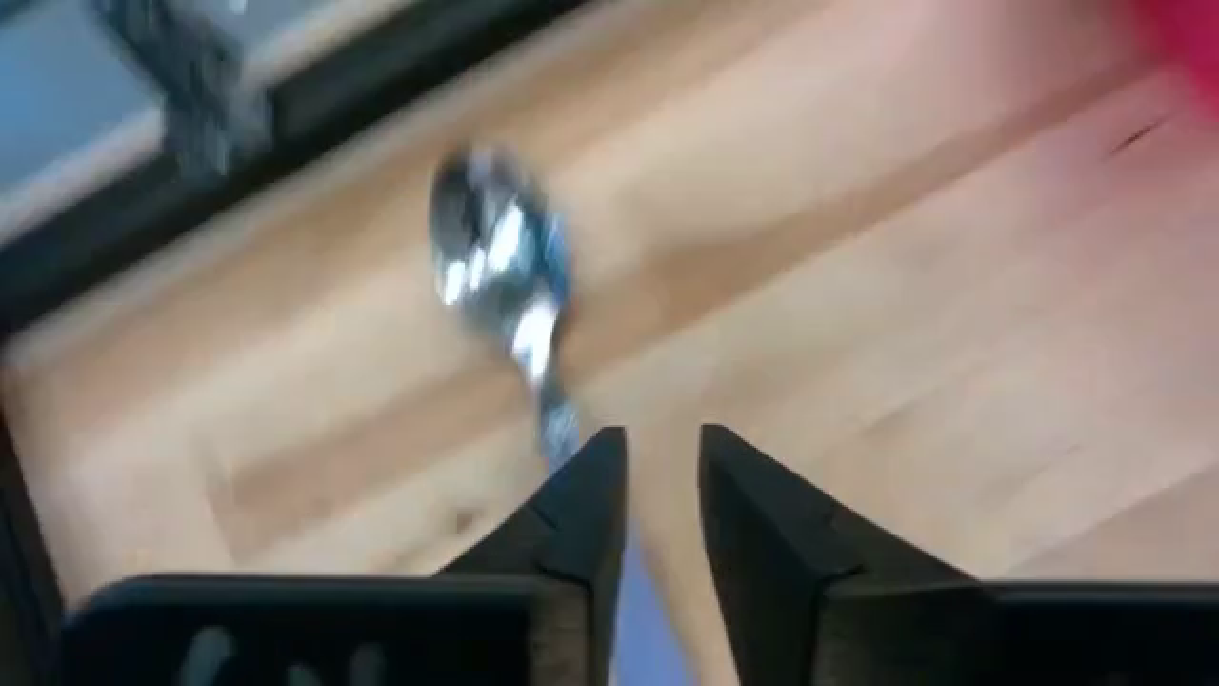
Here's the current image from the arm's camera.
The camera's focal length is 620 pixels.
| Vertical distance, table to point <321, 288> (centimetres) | 0 |
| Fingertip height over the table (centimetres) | 5 |
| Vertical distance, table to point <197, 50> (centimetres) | 2 |
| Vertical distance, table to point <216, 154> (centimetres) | 2 |
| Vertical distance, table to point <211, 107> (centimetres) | 2 |
